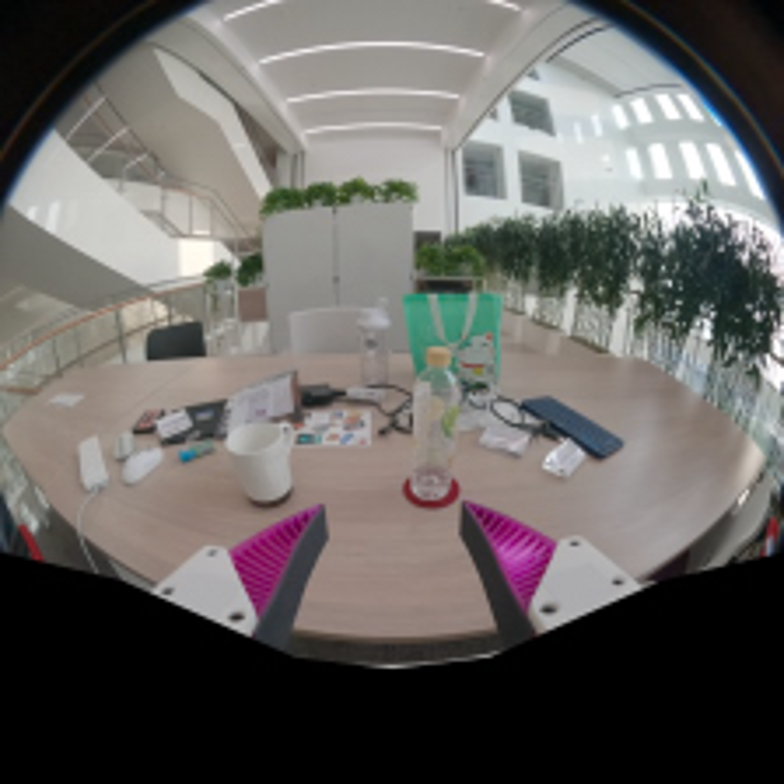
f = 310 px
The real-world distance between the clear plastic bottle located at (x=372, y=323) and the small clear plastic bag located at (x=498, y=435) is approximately 0.405 m.
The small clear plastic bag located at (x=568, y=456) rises 0.025 m from the table.
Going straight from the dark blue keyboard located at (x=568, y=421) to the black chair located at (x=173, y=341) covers 1.931 m.
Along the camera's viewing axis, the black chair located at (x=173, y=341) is 1.454 m out.
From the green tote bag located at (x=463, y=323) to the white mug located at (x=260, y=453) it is 0.589 m.
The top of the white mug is 0.106 m above the table.
